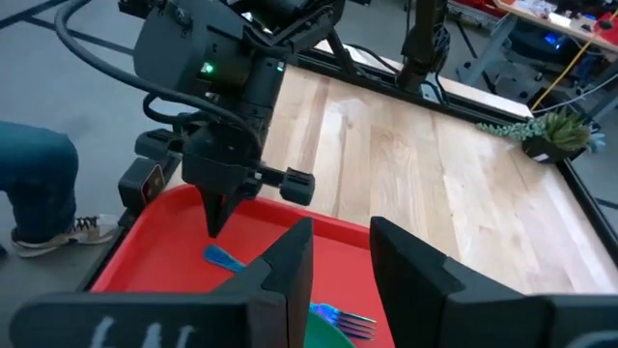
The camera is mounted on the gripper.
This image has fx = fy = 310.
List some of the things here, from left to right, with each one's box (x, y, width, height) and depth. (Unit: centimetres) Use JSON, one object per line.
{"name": "red tray", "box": [91, 186, 303, 162], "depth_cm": 33.9}
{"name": "blue fork", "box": [204, 245, 173, 95], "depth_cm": 33.8}
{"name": "wooden desk", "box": [264, 67, 354, 226], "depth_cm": 54.1}
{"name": "wooden desk", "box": [457, 0, 161, 86], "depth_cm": 282.9}
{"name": "potted succulent plant", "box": [477, 109, 127, 54], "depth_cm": 61.6}

